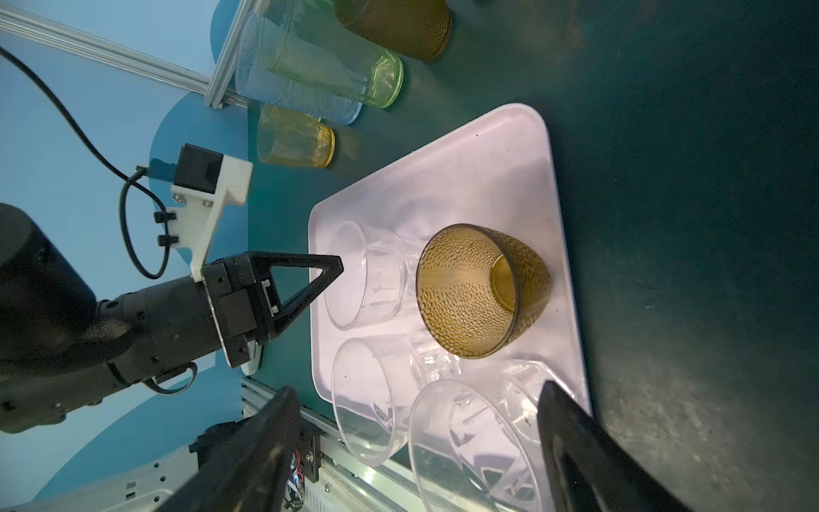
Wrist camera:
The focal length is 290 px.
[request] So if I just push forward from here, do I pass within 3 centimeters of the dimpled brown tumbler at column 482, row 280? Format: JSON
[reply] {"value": false}
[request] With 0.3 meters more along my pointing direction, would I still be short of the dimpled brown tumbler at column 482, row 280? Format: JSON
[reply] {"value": false}
